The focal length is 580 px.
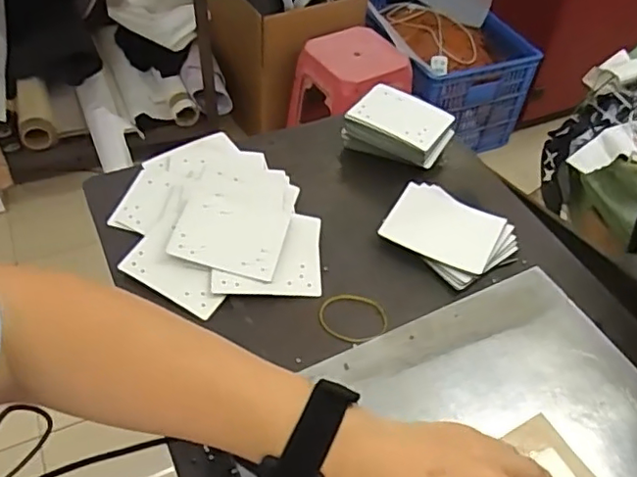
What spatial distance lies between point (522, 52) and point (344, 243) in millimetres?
1702

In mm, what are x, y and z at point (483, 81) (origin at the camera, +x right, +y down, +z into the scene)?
(578, -548, 2032)

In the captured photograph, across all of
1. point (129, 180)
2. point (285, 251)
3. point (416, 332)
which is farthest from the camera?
point (129, 180)

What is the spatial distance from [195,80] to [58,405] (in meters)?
1.759

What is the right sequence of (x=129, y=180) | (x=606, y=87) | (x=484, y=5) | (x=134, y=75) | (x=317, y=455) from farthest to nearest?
(x=484, y=5)
(x=134, y=75)
(x=606, y=87)
(x=129, y=180)
(x=317, y=455)

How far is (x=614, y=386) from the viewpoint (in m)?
0.465

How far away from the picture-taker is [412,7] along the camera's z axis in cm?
228.2

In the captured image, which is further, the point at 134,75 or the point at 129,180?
the point at 134,75

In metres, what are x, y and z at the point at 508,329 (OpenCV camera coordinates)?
(0.163, 0.078, 0.495)

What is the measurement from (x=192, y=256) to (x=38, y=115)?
5.050 feet

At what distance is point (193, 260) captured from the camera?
54.5 cm

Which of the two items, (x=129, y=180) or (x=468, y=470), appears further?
(x=129, y=180)

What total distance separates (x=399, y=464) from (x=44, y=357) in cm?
20.1

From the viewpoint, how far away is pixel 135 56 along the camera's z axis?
2.046 metres

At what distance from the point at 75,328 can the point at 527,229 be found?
0.449 meters

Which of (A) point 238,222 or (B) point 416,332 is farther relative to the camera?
(A) point 238,222

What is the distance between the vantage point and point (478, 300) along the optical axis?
514 millimetres

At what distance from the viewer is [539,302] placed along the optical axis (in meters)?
0.519

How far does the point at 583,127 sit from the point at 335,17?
1.000 m

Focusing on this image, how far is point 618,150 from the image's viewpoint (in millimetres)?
1040

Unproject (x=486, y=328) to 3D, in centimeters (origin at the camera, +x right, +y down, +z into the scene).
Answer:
(14.4, 7.7, 49.5)

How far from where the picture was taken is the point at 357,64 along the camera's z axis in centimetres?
180.2

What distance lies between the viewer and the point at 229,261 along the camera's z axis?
1.790ft
